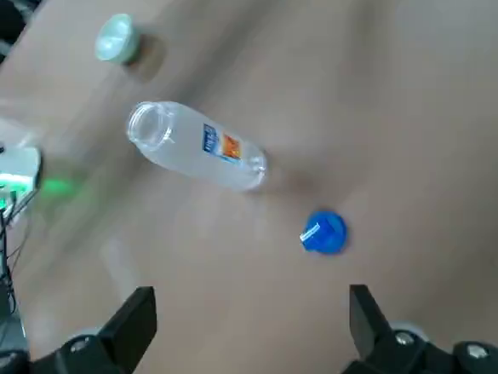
the bottle located at column 182, row 140 side relative to gripper (left/right): Left.
forward distance from the gripper tips along the gripper's axis to the bottle located at column 182, row 140: 27.6 cm.
left-right and up-down from the gripper axis to the small printed label: Left by 7.2 cm; up by 5.7 cm.
the small printed label distance from viewpoint: 47.4 cm.
wrist image vertical delta from the gripper axis to the bottle located at column 182, row 140: Up by 6.3 cm.
